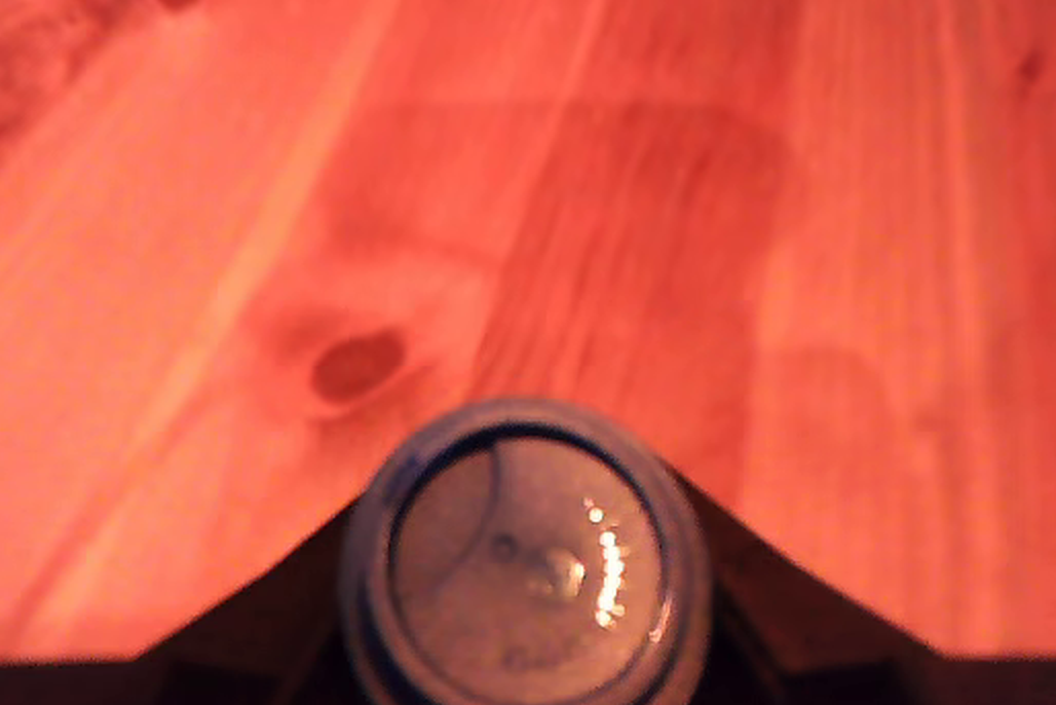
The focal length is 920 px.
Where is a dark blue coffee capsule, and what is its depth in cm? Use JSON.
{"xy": [529, 586], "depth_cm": 8.1}
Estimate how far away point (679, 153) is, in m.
0.19
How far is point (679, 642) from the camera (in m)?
0.08
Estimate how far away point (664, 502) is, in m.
0.09
